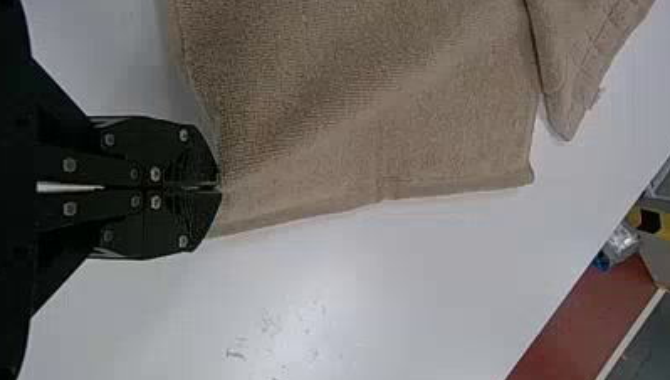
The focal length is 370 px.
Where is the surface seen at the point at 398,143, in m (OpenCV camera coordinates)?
(0.053, -0.038, 0.301)

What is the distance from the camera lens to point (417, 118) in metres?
0.30

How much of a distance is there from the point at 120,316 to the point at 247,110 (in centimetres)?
16.5

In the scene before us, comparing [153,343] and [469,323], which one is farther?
[469,323]

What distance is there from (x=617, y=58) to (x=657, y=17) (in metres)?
0.07

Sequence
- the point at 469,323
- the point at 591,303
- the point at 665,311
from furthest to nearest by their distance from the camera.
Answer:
1. the point at 665,311
2. the point at 591,303
3. the point at 469,323

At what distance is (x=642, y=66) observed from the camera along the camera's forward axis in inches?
15.89

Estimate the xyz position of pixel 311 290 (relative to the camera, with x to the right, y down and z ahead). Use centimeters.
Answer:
(-1.9, 8.2, 30.2)

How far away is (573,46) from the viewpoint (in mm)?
352

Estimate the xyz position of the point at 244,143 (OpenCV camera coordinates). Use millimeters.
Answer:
(-57, -29, 231)

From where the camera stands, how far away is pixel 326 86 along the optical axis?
25.2cm

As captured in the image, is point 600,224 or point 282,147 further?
point 600,224

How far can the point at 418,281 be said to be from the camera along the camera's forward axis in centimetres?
34.5

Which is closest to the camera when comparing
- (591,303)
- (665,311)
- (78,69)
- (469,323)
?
(78,69)

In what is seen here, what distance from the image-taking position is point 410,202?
0.32 m

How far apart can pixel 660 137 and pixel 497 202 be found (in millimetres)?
269

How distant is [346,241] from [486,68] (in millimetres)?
198

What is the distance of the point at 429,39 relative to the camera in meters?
0.28

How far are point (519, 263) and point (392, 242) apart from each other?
0.17 metres

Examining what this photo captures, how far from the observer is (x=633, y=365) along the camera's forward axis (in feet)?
7.98

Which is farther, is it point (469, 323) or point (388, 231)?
point (469, 323)

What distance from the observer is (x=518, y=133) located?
1.131 ft

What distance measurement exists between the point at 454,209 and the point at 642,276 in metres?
2.61
